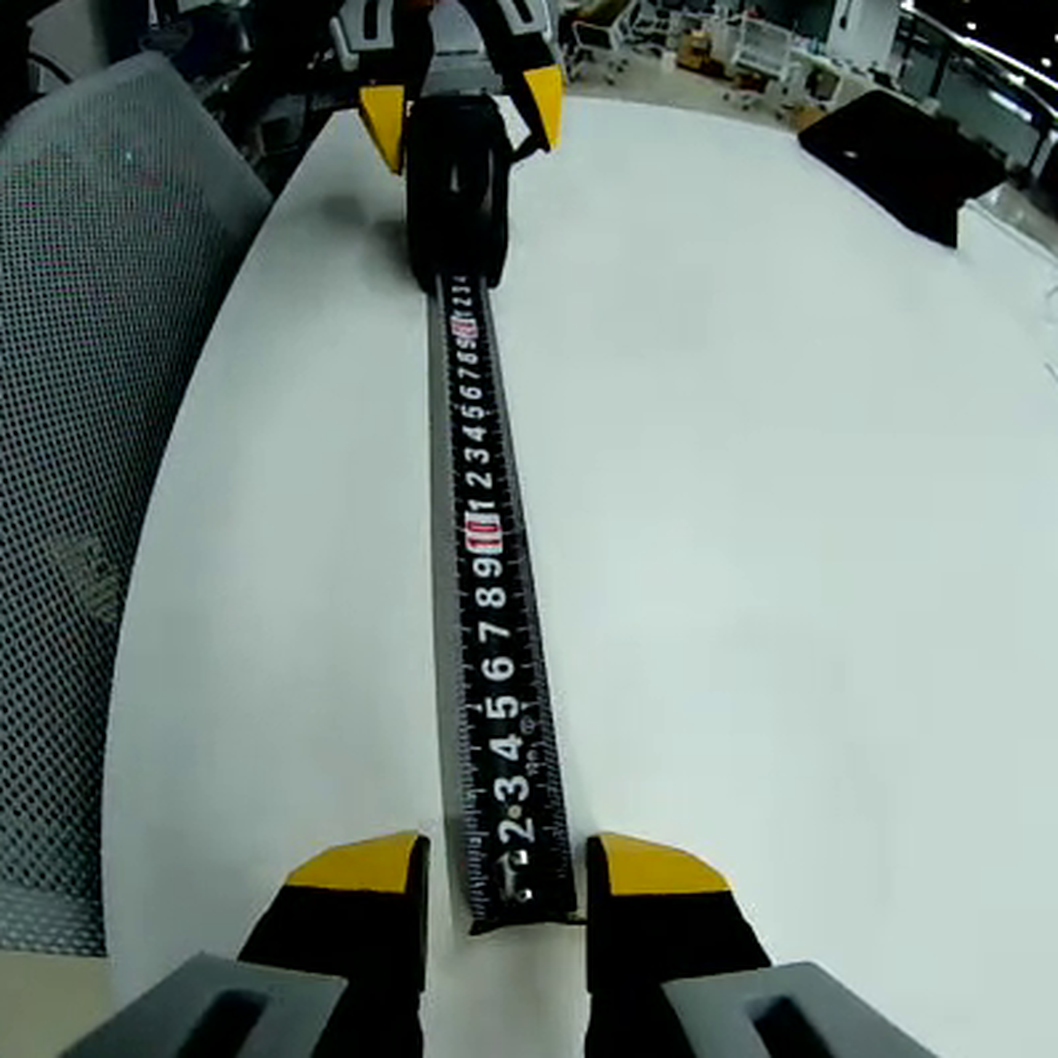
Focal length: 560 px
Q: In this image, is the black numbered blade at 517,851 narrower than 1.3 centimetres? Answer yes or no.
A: no
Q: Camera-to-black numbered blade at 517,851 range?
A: Roughly 11.4 centimetres from the viewpoint.
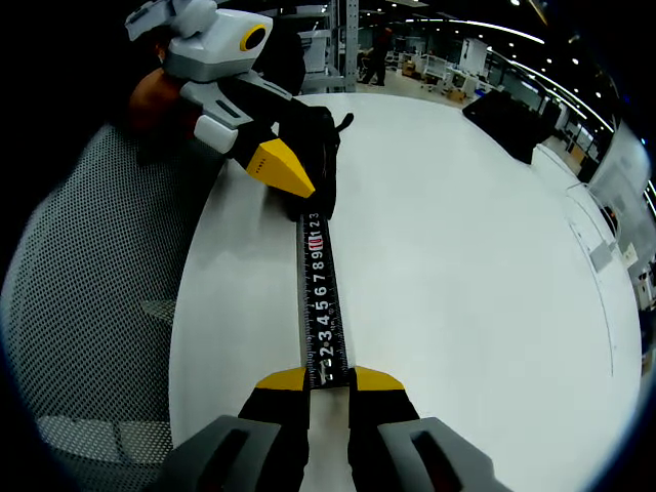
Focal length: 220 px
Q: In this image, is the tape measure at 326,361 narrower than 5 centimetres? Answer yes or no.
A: yes
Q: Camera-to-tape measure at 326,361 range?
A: Roughly 10.6 centimetres from the viewpoint.
